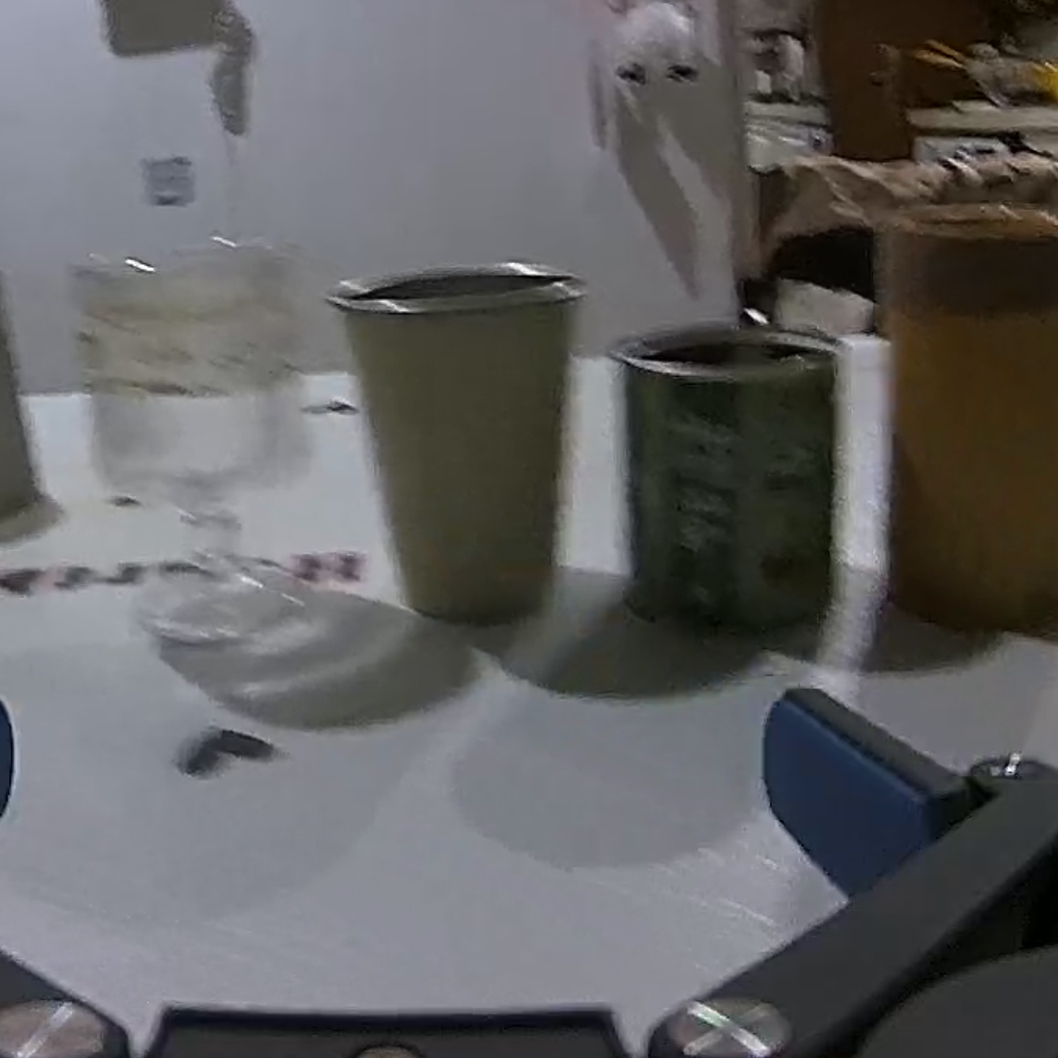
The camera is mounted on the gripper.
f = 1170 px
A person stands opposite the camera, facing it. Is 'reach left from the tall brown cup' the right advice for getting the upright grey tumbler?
no
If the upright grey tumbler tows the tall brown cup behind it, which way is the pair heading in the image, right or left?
left
